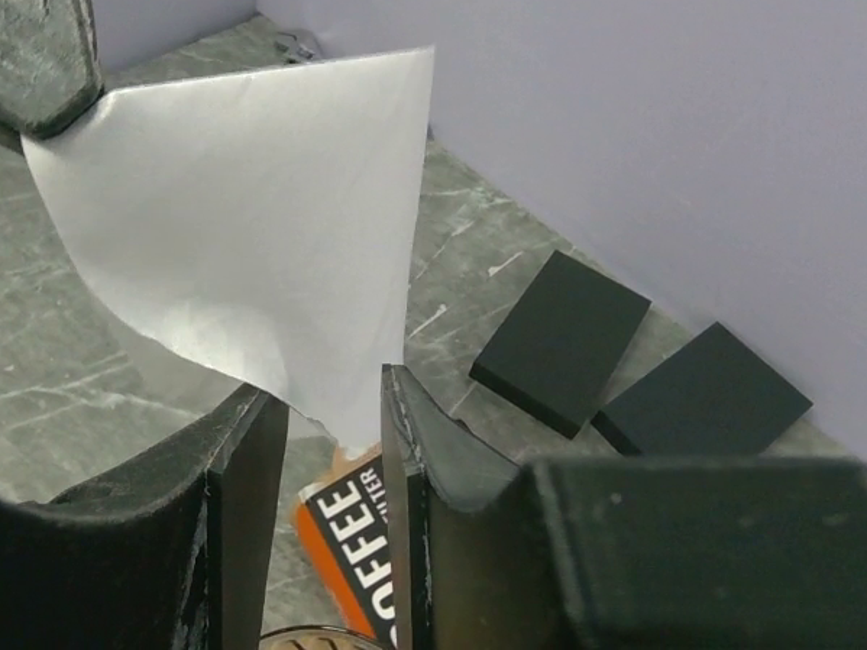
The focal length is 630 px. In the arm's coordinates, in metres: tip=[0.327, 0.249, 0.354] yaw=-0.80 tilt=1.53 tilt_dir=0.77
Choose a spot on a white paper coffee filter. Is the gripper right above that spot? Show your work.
White paper coffee filter: pixel (269, 230)
Spot straight below the gripper: (324, 637)
Gap right in the image ≈ -0.011 m
Gap up in the image ≈ 0.000 m
Image right, in the arm's axes = (cos(yaw), sin(yaw)) = (cos(-0.80), sin(-0.80)) = (0.697, -0.717)
Image up, in the arm's axes = (-sin(yaw), cos(yaw)) = (0.717, 0.697)
Move = gap right × image right + gap up × image up = -0.011 × (0.697, -0.717) + 0.000 × (0.717, 0.697) = (-0.008, 0.008) m
Target = tip + move = (0.327, 0.249) + (-0.008, 0.008) = (0.319, 0.257) m
Length of the move = √((-0.008)² + 0.008²) = 0.011 m
Lined up (within 0.02 m)? 0.011 < 0.02, so yes
